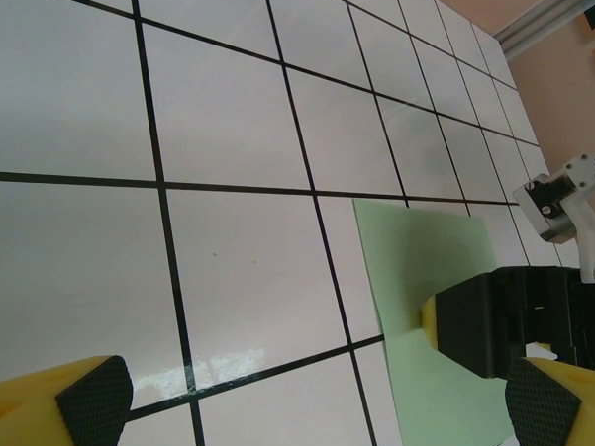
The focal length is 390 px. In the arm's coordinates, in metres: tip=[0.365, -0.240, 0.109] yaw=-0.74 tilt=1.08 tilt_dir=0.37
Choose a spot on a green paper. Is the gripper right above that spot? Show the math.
Green paper: pixel (419, 252)
Going straight down, the gripper lands at: (166, 394)
Error right in the picture ≈ 0.182 m
Error up in the picture ≈ 0.111 m
Picture right, in the arm's axes = (cos(yaw), sin(yaw)) = (cos(-0.74), sin(-0.74)) = (0.738, -0.674)
Picture up, in the arm's axes = (-sin(yaw), cos(yaw)) = (0.674, 0.738)
Move = error right × picture right + error up × picture up = 0.182 × (0.738, -0.674) + 0.111 × (0.674, 0.738) = (0.209, -0.041) m
New position = tip + move = (0.365, -0.240) + (0.209, -0.041) = (0.574, -0.281) m
Length of the move = √(0.209² + (-0.041)²) = 0.213 m
Lined up (within 0.02 m)? 0.213 ≥ 0.02, so no
